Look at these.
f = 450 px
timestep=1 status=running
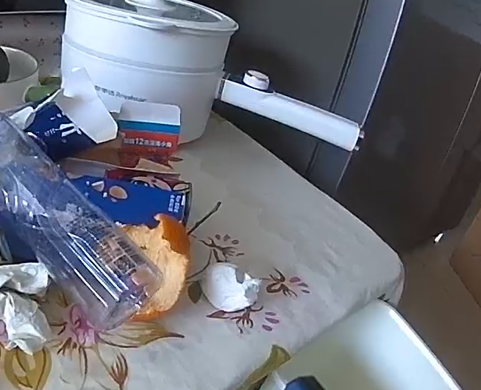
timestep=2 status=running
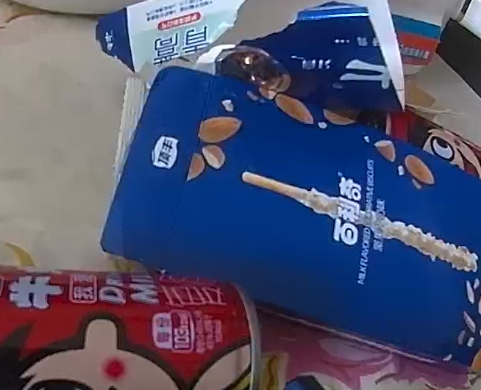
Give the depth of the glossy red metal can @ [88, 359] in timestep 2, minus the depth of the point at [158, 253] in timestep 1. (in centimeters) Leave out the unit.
-23.6
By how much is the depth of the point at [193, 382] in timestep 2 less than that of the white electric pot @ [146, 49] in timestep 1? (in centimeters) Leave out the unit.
39.7
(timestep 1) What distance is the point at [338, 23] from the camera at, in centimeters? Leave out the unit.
70.4
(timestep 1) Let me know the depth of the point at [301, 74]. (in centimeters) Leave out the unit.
79.0
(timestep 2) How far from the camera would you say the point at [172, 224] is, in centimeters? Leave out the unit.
15.1
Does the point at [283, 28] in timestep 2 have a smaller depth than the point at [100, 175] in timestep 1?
Yes.
